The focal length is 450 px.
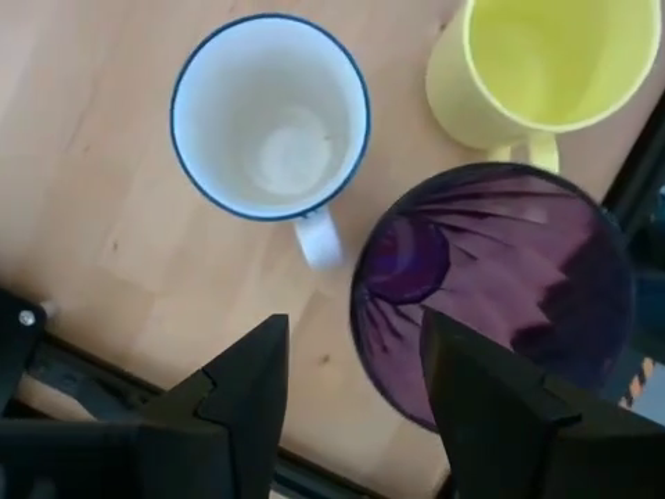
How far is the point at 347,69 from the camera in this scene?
188 millimetres

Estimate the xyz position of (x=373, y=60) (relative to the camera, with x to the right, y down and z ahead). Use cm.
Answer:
(2.6, -12.1, 29.0)

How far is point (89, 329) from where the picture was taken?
29.6 cm

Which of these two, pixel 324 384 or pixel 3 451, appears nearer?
pixel 3 451

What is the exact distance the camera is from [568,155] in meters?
0.300

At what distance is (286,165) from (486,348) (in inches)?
8.99

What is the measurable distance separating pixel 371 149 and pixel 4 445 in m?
0.278

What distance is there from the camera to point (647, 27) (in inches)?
8.14

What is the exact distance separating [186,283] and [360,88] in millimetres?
179

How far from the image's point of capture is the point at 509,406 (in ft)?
0.210

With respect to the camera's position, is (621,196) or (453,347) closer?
(453,347)

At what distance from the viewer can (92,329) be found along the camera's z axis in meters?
0.296

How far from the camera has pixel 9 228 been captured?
289 mm

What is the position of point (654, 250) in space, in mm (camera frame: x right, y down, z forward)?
(208, 1, 302)

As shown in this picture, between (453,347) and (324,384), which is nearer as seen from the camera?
(453,347)

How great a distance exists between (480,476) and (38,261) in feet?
1.037

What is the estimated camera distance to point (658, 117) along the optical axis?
0.983 feet

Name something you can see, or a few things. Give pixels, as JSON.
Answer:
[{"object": "purple tumbler", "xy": [493, 293]}]
